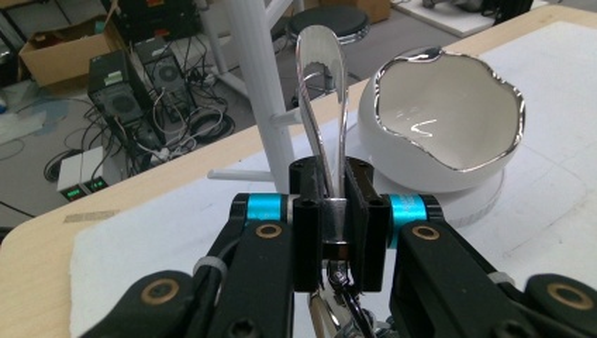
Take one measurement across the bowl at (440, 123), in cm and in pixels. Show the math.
Real size ≈ 12.7 cm
Edges: (362, 96), (515, 147)
Apparent size = √((515 − 362)² + (147 − 96)²) = 161 px
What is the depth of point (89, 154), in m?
1.317
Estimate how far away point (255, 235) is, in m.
0.068
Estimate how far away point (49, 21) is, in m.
2.288
